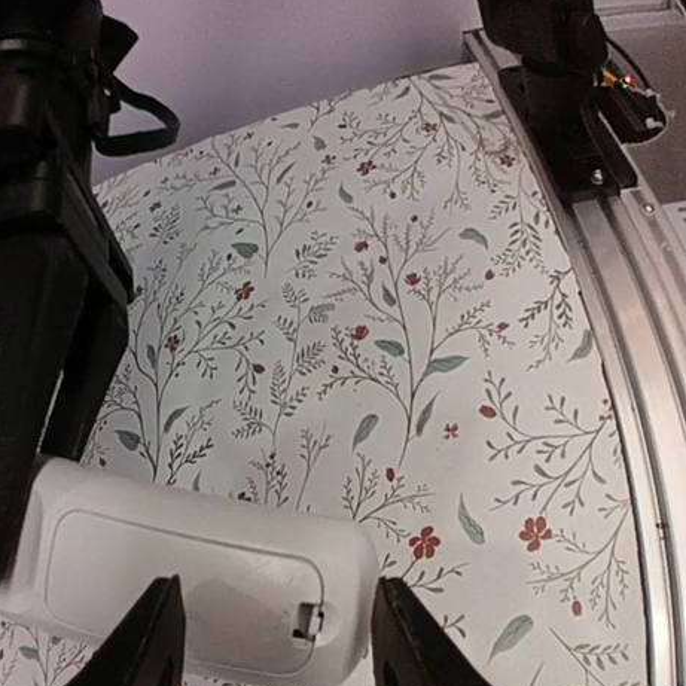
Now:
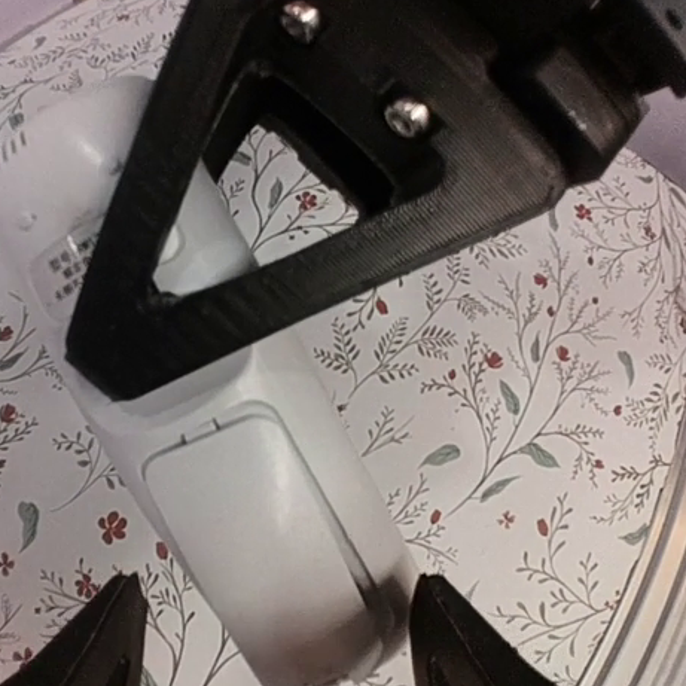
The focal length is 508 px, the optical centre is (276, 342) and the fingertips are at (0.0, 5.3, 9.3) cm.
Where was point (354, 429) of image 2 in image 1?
[289, 462]
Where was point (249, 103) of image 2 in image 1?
out of view
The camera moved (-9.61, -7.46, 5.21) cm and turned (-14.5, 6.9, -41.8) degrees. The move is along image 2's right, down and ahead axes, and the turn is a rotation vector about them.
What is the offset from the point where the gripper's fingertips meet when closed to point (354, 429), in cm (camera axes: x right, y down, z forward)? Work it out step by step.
Same point in image 1: (289, 462)
Lens distortion: small
Without the rotation = (289, 462) rotated by (14.5, -6.9, 41.8) degrees = (195, 300)
Shift in x = 195 − 354 = -159 px
Pixels from centre = 195 − 276 = -81 px
Depth = (focal length × move right − pixels from centre × move ahead) ÷ shift = (508 × (-9.61) − (-81) × 5.21) ÷ (-159) = (-4881.88 − (-422.01)) ÷ (-159) = -4459.87 ÷ (-159) = 28.0 cm
Right of the camera = (x − centre x) × depth ÷ focal length = (354 − 276) × 28.0 ÷ 508 = 4.3 cm
Down from the camera = (y − centre y) × depth ÷ focal length = (429 − 342) × 28.0 ÷ 508 = 4.8 cm
From the fingertips = (right, down, depth) − fingertips = (4.3, 4.8, 28.0) − (0.0, 5.3, 9.3) = (4.3, -0.5, 18.7) cm
Would the fingertips close on that exact spot? no
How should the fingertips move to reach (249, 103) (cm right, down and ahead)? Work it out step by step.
Same point in image 1: out of view, so can't triangulate
Depth by eye ≈ 10.0 cm
Right of the camera ≈ -0.6 cm
Down from the camera ≈ -5.1 cm
From the fingertips = (right, down, depth) − fingertips = (-0.6, -5.1, 10.0) − (0.0, 5.3, 9.3) = (-0.6, -10.4, 0.7) cm
Would the fingertips close on that exact spot? no
